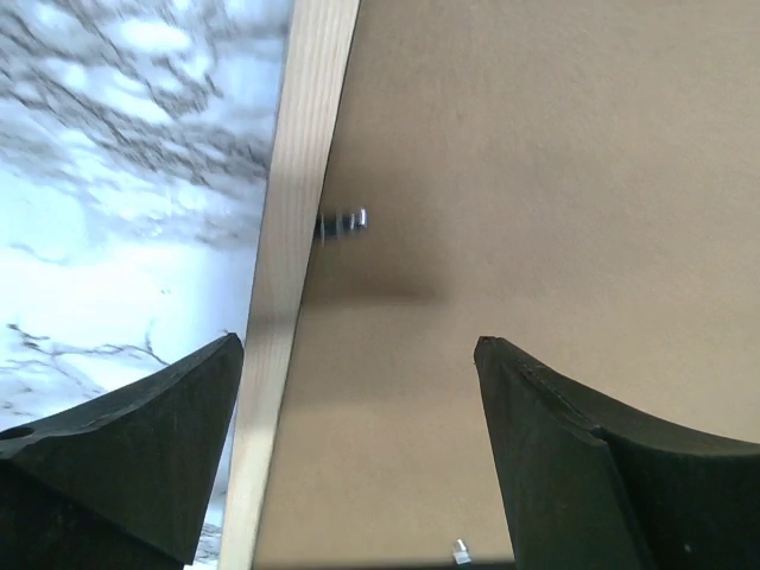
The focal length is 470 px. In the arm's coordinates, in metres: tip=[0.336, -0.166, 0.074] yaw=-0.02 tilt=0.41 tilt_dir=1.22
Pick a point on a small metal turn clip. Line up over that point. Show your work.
Small metal turn clip: pixel (341, 225)
Spot straight below the gripper: (351, 282)
Gap right in the picture ~ -0.003 m
Gap up in the picture ~ 0.024 m
Picture right, in the arm's axes = (cos(yaw), sin(yaw)) = (cos(-0.02), sin(-0.02)) = (1.000, -0.020)
Picture up, in the arm's axes = (-sin(yaw), cos(yaw)) = (0.020, 1.000)
Move = gap right * picture right + gap up * picture up = -0.003 * (1.000, -0.020) + 0.024 * (0.020, 1.000) = (-0.003, 0.024) m
New position = tip + move = (0.336, -0.166) + (-0.003, 0.024) = (0.333, -0.142) m
Distance to move = sqrt((-0.003)**2 + 0.024**2) = 0.024 m
Lined up to begin with (within 0.02 m)? 0.024 >= 0.02, so no
